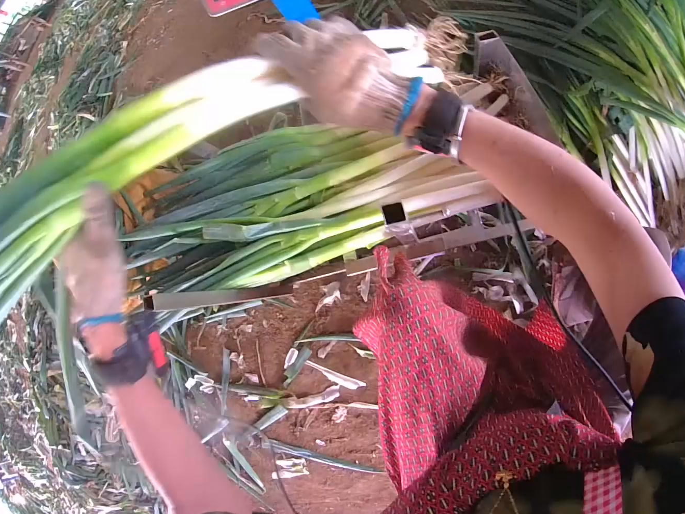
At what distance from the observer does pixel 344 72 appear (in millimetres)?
234

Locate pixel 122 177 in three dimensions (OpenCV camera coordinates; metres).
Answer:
(-0.178, -0.068, 0.211)

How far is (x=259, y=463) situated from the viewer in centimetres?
95.4

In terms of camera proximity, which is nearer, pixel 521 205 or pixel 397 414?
pixel 521 205

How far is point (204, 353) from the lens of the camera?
105.8 cm

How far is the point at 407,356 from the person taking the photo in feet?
1.313

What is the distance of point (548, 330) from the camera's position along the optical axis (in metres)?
0.558

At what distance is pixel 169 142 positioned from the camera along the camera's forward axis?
0.225 metres

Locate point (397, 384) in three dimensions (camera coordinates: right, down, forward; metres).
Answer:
(0.079, 0.172, 0.410)

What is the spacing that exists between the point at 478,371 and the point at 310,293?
0.610 m

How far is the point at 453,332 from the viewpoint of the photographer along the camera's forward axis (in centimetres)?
42.8

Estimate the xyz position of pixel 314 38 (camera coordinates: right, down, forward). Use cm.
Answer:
(-1.7, -18.8, 22.7)

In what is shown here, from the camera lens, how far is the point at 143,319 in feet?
0.934

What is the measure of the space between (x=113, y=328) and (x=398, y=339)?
331 mm

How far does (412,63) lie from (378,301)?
1.036ft

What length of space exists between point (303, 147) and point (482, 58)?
0.404m

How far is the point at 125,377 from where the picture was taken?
0.724 feet

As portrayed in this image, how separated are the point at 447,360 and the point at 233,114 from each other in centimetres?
38.2

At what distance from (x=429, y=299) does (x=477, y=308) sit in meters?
0.292
